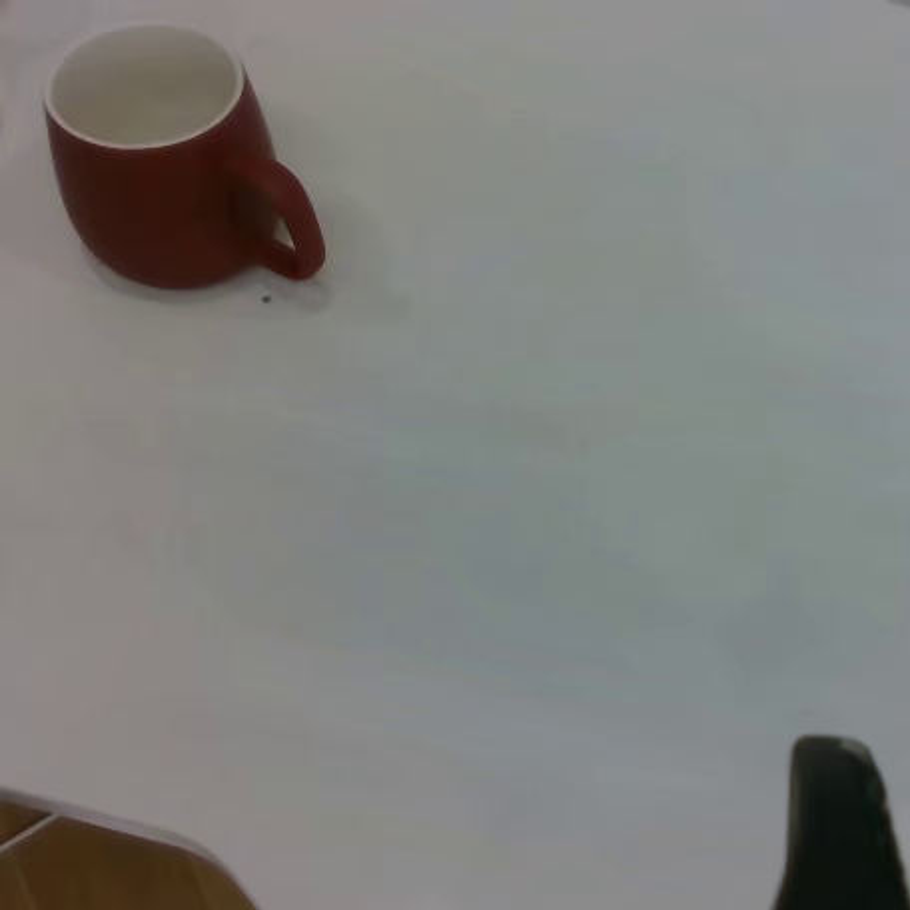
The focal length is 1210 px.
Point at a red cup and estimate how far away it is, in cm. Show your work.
Position in the image: (162, 162)
Endpoints: (71, 220), (266, 124)
Size in pixels = √((266 − 71)² + (220 − 124)²) = 217 px
Actual size ≈ 9.5 cm
Depth = focal length × actual size / size in pixels = 1210 × 9.5 / 217 = 53.0 cm
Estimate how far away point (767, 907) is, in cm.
45.0
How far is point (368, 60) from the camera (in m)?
0.657
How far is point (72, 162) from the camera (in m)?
0.507
